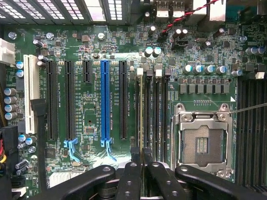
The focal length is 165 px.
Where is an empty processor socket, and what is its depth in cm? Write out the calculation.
Location: (202, 143)
Endpoints: (177, 141), (232, 140)
Apparent size = √((232 - 177)² + (141 - 140)²) = 55 px
Real size ≈ 6.9 cm
Distance from the camera = focal length · real size / apparent size = 165 · 6.9 / 55 = 20.7 cm
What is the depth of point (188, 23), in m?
0.19
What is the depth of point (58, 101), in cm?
19.2
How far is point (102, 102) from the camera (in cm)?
18.6
